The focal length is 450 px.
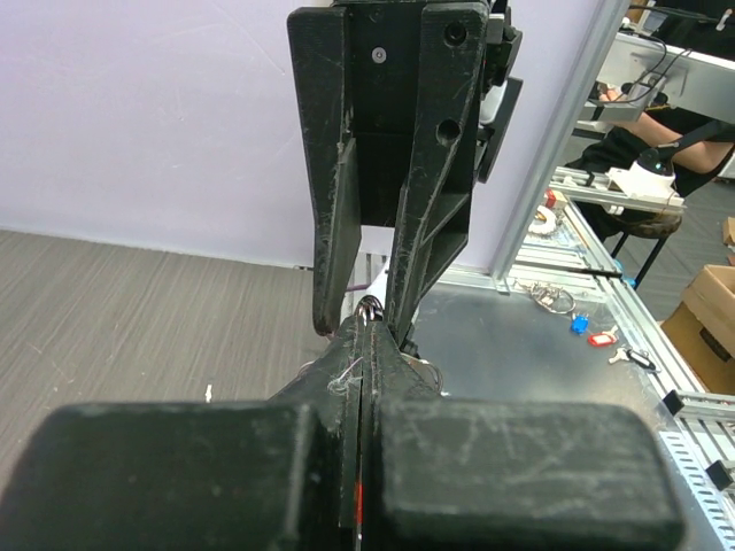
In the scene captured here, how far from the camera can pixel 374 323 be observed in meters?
0.14

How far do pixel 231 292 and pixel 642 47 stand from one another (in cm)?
83.3

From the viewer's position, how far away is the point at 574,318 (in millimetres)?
799

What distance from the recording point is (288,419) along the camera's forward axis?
0.04 m

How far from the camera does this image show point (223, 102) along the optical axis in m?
0.67

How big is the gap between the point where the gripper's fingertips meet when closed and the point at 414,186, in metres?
0.06

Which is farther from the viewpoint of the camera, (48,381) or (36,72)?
(36,72)

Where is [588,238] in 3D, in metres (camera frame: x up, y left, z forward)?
(0.091, -0.515, 1.042)

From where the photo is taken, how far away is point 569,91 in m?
0.65

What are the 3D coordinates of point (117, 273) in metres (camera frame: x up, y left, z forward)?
(0.005, 0.395, 0.706)

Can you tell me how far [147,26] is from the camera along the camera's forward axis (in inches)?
23.77

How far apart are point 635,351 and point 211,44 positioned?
814mm

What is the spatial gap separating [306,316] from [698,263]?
2812 mm

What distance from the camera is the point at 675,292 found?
7.653 ft

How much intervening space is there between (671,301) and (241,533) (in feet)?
8.91

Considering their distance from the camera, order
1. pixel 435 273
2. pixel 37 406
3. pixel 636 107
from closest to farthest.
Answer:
pixel 435 273 → pixel 37 406 → pixel 636 107

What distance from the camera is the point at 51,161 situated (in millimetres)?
721

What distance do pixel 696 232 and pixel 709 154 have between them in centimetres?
202.3

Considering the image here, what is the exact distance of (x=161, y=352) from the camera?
0.60 meters

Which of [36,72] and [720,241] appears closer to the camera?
[36,72]

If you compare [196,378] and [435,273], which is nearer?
[435,273]

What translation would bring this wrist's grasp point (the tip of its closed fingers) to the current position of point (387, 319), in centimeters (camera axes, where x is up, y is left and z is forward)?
(0.2, -0.9, 1.2)

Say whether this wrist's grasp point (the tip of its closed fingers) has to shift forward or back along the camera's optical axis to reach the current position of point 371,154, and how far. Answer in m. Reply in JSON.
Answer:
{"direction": "forward", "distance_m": 0.050}

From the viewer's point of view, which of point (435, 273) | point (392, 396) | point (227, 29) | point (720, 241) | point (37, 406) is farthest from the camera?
point (720, 241)

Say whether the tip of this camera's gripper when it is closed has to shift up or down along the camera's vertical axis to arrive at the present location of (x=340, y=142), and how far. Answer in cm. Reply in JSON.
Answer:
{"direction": "up", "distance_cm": 6.8}

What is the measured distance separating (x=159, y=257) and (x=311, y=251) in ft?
0.85

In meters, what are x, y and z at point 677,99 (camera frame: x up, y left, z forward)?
(0.334, -0.581, 0.833)
